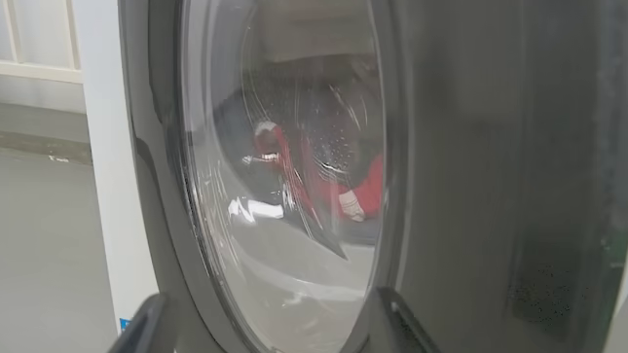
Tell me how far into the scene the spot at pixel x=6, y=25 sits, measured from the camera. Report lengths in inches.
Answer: 50.1 inches.
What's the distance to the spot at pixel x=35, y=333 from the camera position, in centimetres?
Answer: 67.2 centimetres.
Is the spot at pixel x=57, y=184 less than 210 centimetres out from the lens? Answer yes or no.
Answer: Yes.
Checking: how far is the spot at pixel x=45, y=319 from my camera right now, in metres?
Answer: 0.702 metres.
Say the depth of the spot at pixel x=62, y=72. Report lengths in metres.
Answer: 1.279 metres.
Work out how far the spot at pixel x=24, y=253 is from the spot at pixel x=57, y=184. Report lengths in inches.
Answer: 11.7 inches.
